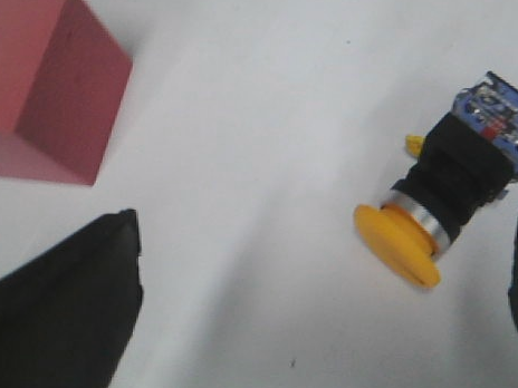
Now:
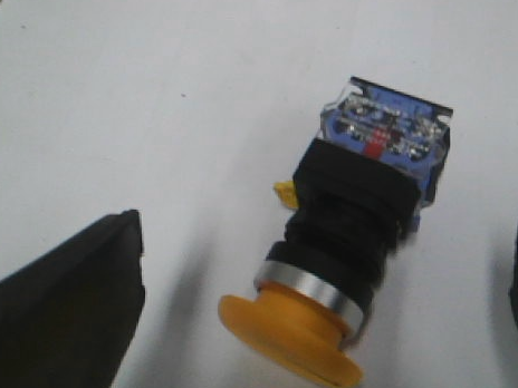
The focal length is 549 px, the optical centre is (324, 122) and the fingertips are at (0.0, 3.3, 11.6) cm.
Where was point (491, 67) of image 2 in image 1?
out of view
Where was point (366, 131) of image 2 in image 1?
[488, 117]
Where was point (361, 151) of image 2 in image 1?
[480, 131]
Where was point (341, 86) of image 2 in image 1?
[478, 77]
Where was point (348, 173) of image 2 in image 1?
[466, 146]
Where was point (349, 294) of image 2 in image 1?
[445, 228]
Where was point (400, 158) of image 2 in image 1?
[507, 145]
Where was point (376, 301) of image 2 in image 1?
[461, 237]
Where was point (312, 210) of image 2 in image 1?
[432, 164]
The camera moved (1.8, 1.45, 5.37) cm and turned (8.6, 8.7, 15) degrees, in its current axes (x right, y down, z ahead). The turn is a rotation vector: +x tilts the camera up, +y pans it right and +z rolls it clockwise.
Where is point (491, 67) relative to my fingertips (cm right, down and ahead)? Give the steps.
In image 1: out of view, so can't triangulate
Estimated depth ≈ 18.9 cm
Right of the camera = (x − centre x) × depth / focal length = (491 − 324) × 18.9 / 549 = 5.7 cm
Down from the camera = (y − centre y) × depth / focal length = (67 − 122) × 18.9 / 549 = -1.9 cm
From the fingertips = (right, down, depth) − fingertips = (5.7, -1.9, 18.9) − (0.0, 3.3, 11.6) = (5.7, -5.2, 7.3) cm
Between the fingers? no
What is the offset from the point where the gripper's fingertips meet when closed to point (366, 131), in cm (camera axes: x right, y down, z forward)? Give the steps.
In image 1: (488, 117)
Lens distortion: small
With the camera's turn undone = (488, 117) rotated by (-8.6, -8.7, -15) degrees = (406, 167)
Disparity in x = 406 − 366 = 40 px
Pixels from centre = 406 − 324 = 82 px
Depth = (focal length × move right − pixels from centre × move ahead) / disparity = (549 × 1.8 − 82 × 5.37) / 40 = (988.2 − 440.34) / 40 = 547.86 / 40 = 13.7 cm
Right of the camera = (x − centre x) × depth / focal length = (366 − 324) × 13.7 / 549 = 1.0 cm
Down from the camera = (y − centre y) × depth / focal length = (131 − 122) × 13.7 / 549 = 0.2 cm
From the fingertips = (right, down, depth) − fingertips = (1.0, 0.2, 13.7) − (0.0, 3.3, 11.6) = (1.0, -3.1, 2.1) cm
Between the fingers? no
